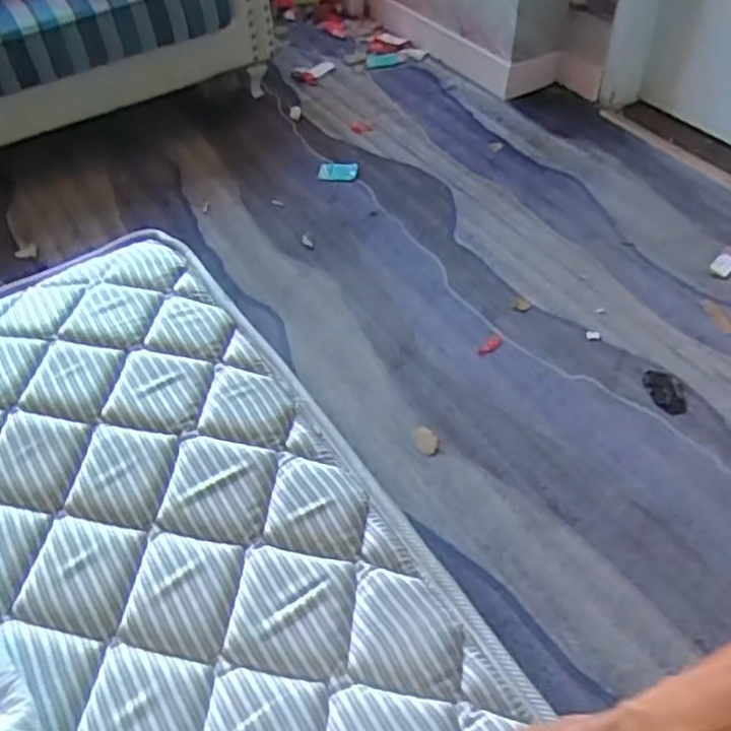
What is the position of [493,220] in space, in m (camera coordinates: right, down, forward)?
(0.343, -0.386, 1.869)

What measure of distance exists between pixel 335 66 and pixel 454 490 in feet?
5.105

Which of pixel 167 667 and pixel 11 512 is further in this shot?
pixel 11 512

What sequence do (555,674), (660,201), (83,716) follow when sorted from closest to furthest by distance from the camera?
(83,716) → (555,674) → (660,201)

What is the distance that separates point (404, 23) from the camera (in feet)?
7.733

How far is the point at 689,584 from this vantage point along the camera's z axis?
3.858ft

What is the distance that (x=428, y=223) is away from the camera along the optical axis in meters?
1.834

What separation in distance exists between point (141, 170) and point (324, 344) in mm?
921

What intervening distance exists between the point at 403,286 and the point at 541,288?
0.334 metres

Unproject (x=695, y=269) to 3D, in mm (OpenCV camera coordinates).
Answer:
(814, -236, 1723)

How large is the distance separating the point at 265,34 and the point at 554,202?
974mm

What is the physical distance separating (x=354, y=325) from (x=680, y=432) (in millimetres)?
721

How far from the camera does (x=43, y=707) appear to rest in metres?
0.561

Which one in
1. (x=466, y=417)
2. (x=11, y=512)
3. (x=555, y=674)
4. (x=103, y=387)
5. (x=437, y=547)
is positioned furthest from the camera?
(x=466, y=417)

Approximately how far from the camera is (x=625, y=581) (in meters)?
1.192

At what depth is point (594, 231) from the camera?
6.127 ft

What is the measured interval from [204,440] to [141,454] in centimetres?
6.5

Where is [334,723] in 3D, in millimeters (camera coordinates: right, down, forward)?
(-25, 285, 558)

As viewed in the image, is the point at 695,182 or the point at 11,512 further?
the point at 695,182

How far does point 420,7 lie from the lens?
2.299m

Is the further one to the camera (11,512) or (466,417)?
(466,417)

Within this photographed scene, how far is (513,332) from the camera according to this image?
63.01 inches

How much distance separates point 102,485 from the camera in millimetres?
700
